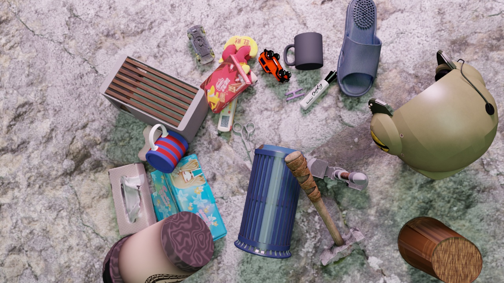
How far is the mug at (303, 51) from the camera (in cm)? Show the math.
Edge pixels: (283, 51), (322, 51)
Real size ≈ 10.0 cm
Size in pixels = 322 − 283 = 39 px
Focal length ≈ 360 px
Depth = focal length × real size / size in pixels = 360 × 10.0 / 39 = 92.3 cm
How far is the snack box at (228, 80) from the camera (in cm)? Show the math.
Edge pixels: (207, 101), (242, 68)
Real size ≈ 12.3 cm
Size in pixels = √((242 − 207)² + (101 − 68)²) = 48 px
Depth = focal length × real size / size in pixels = 360 × 12.3 / 48 = 92.2 cm
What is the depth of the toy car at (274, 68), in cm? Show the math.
Edge pixels: (264, 48), (286, 81)
Real size ≈ 10.1 cm
Size in pixels = √((286 − 264)² + (81 − 48)²) = 40 px
Depth = focal length × real size / size in pixels = 360 × 10.1 / 40 = 90.9 cm
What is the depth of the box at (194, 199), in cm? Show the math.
Edge pixels: (182, 157), (215, 240)
Real size ≈ 22.9 cm
Size in pixels = √((215 − 182)² + (240 − 157)²) = 89 px
Depth = focal length × real size / size in pixels = 360 × 22.9 / 89 = 92.6 cm
